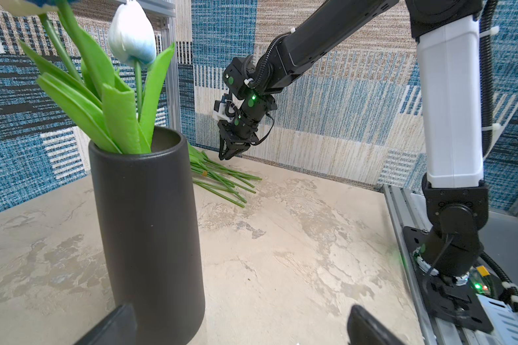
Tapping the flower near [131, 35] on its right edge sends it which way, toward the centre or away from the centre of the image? away from the centre
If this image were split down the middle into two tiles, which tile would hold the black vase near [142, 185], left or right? left
